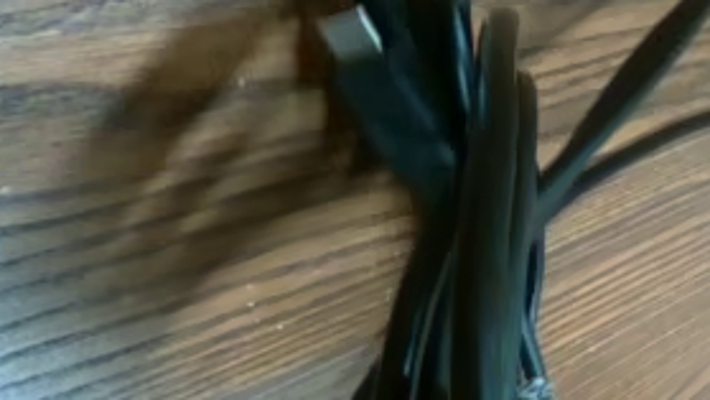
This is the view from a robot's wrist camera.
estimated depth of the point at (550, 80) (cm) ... 17.0
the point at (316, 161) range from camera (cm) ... 14.4
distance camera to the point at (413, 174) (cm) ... 14.9
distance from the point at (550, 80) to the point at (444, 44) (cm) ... 4.7
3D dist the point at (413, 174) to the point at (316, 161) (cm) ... 1.8
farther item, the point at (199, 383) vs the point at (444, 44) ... point at (199, 383)
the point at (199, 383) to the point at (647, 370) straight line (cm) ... 16.8
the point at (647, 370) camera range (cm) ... 26.5
